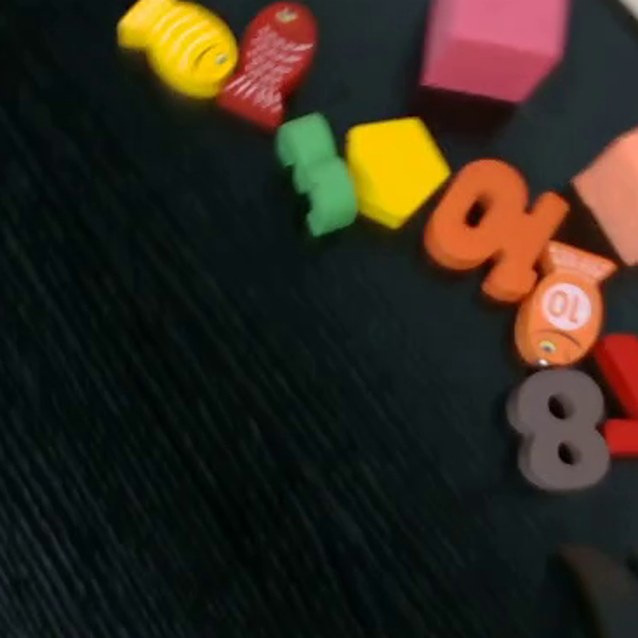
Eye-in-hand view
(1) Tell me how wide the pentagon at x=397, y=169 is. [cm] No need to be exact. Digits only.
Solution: 3
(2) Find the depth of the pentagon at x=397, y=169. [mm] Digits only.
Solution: 344
